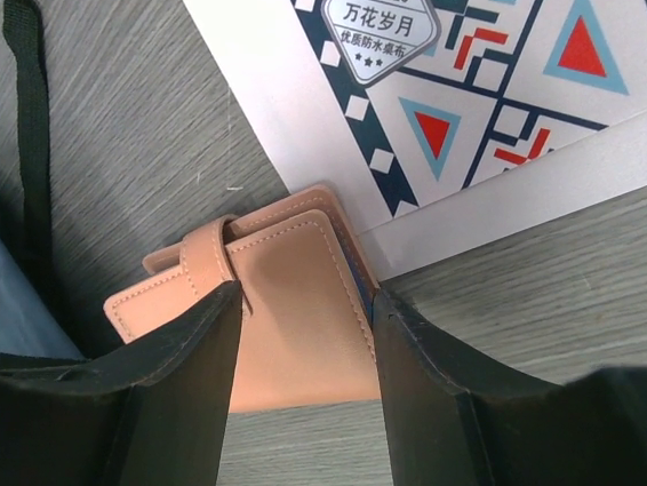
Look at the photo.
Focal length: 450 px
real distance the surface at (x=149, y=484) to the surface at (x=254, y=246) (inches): 3.6
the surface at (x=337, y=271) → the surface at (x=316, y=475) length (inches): 4.8
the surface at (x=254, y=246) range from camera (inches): 6.0
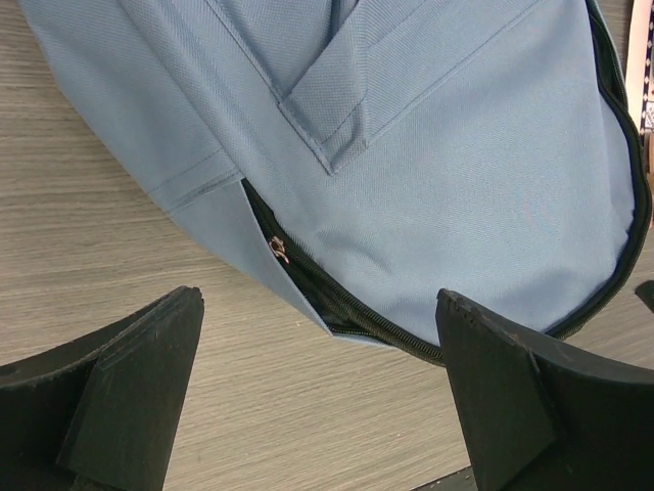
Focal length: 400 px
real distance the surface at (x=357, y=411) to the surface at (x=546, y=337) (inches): 10.1
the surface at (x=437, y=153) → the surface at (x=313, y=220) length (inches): 3.1
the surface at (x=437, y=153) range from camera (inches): 8.5
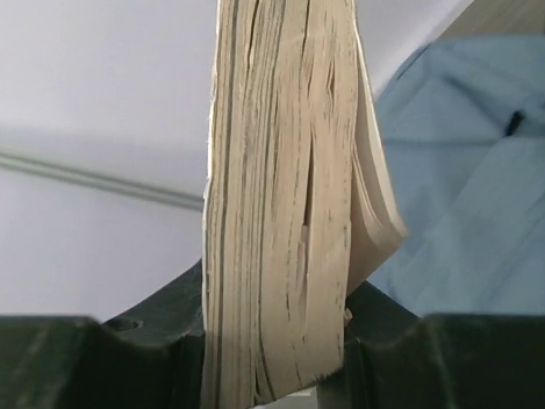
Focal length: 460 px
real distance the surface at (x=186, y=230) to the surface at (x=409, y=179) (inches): 24.7
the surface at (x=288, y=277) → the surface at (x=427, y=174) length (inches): 14.3
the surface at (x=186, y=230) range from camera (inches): 37.9
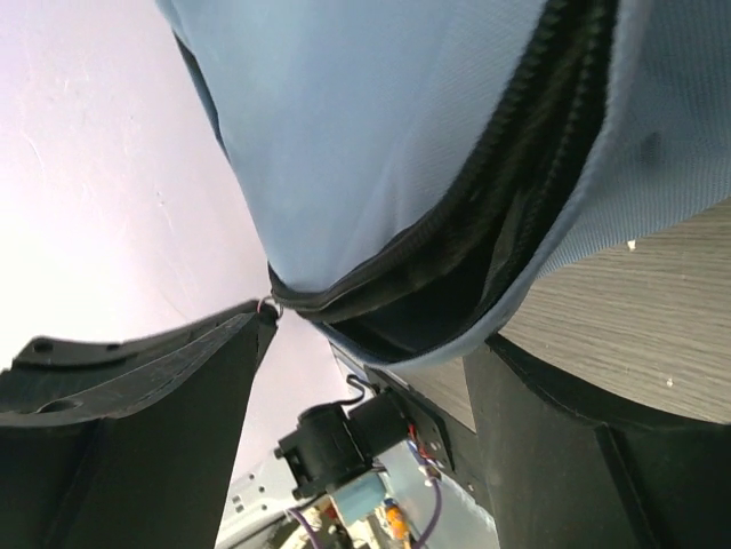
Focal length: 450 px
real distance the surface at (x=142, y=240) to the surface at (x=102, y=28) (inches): 11.9
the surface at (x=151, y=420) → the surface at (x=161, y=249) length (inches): 26.8
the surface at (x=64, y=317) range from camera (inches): 25.8
